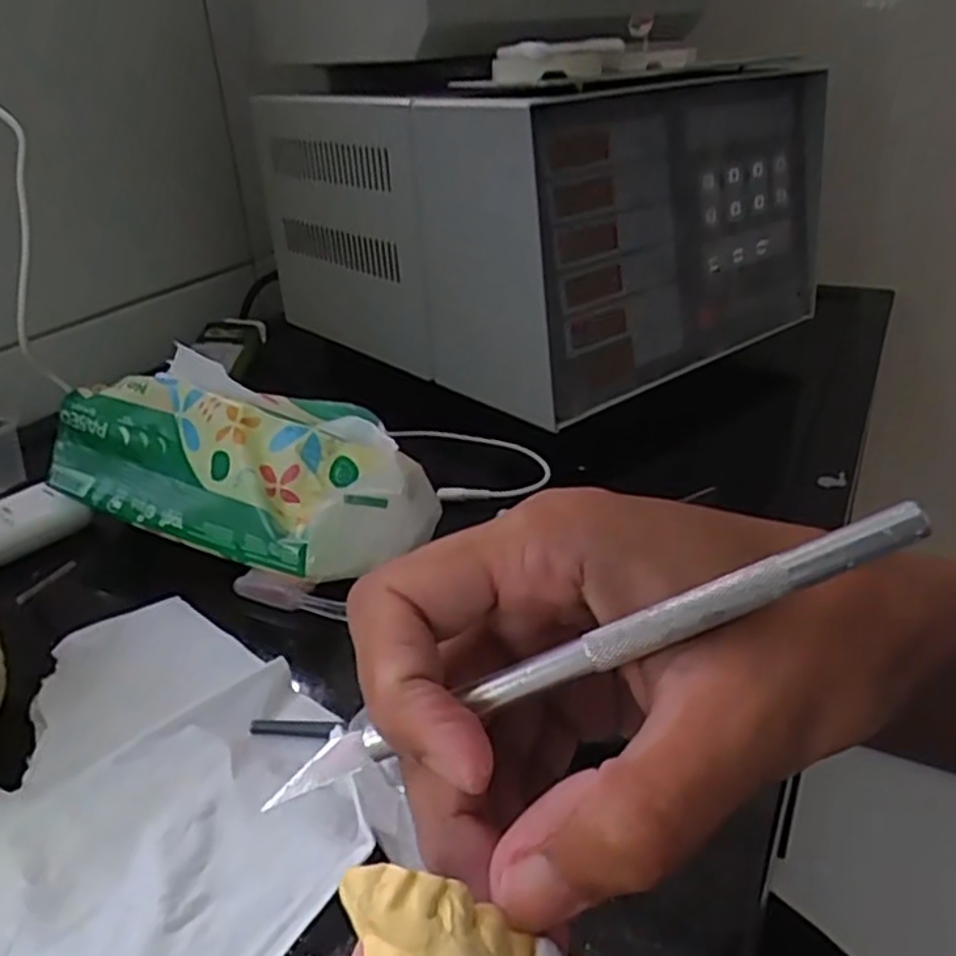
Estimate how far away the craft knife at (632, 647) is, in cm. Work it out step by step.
Opposite edges: (282, 789), (929, 518)
True size across the view ≈ 13.7 cm
Size in pixels = sqrt((929 - 282)^2 + (789 - 518)^2) = 701 px
Focal length ≈ 790 px
Depth = focal length * true size / size in pixels = 790 * 13.7 / 701 = 15.4 cm
